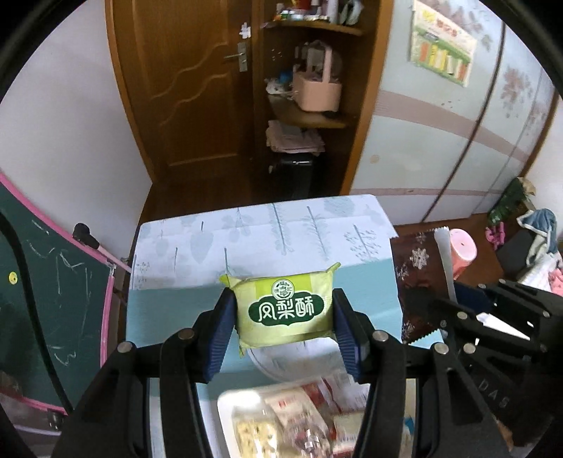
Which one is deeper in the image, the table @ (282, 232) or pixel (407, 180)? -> pixel (407, 180)
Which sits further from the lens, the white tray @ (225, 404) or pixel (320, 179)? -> pixel (320, 179)
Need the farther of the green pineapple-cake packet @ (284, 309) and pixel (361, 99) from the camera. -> pixel (361, 99)
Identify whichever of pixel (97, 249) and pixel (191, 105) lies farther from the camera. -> pixel (191, 105)
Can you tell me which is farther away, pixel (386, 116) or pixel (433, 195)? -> pixel (433, 195)
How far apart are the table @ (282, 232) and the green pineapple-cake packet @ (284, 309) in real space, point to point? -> 39.4 cm
